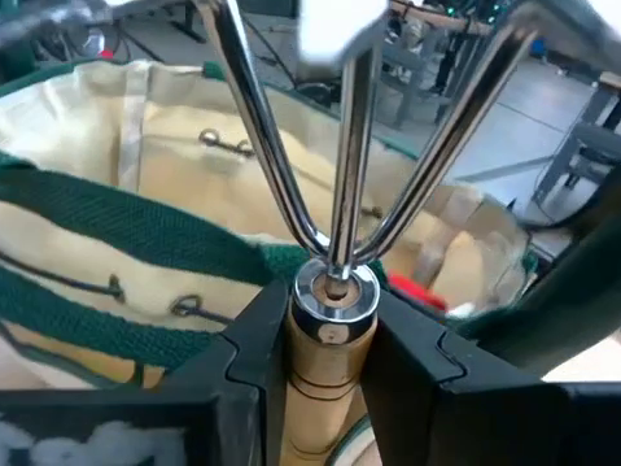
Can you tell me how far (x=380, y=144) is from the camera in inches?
7.57

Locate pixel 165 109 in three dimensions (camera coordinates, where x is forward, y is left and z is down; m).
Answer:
(0.202, 0.071, -0.060)

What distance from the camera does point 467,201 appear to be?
0.178 meters

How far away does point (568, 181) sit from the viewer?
2858mm

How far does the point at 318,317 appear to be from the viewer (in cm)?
8.0

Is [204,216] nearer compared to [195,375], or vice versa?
[195,375]

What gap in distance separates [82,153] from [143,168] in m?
0.036

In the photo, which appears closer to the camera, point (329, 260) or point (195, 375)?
point (195, 375)

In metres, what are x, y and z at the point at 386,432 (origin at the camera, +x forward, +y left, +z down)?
(0.081, -0.014, 0.038)

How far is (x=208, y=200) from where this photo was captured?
0.231 metres

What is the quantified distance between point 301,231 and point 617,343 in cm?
40.7

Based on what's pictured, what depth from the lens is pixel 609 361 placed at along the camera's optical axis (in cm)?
35.7

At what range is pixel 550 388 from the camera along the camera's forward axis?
0.039m

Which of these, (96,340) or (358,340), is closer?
(358,340)

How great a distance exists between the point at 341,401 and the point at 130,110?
165mm

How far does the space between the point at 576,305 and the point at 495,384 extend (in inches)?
1.61

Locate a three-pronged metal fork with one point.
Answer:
(351, 155)

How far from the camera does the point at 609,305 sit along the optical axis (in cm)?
8.4
